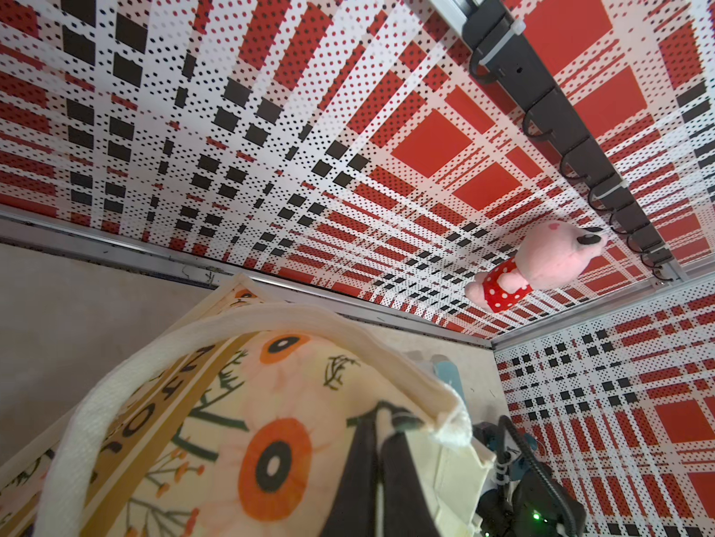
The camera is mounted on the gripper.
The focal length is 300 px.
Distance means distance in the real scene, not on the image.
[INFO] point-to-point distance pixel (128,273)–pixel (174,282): 5.1 centimetres.
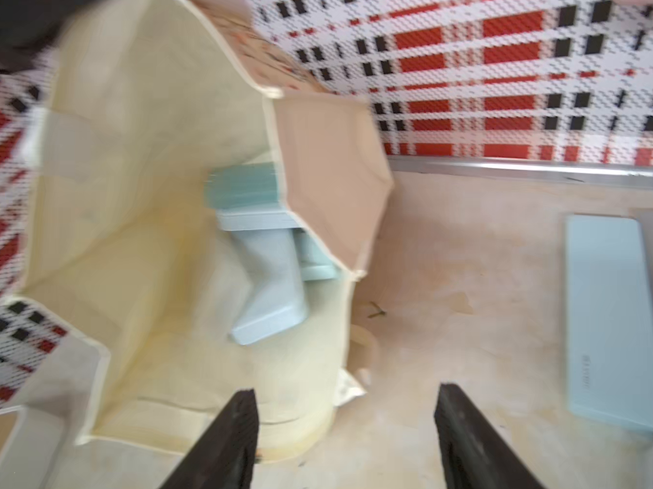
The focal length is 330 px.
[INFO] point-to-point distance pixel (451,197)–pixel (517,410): 26.9 centimetres.
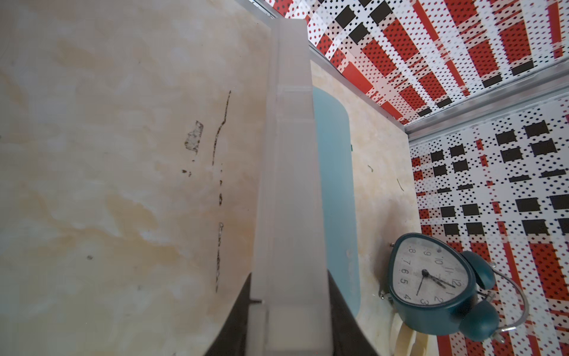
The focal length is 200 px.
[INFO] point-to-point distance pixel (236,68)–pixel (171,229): 13.9 centimetres.
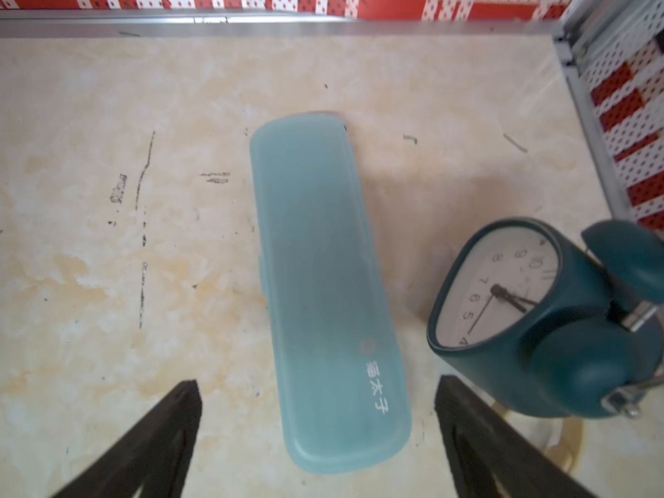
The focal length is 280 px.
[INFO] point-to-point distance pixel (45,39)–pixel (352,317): 36.6 centimetres.
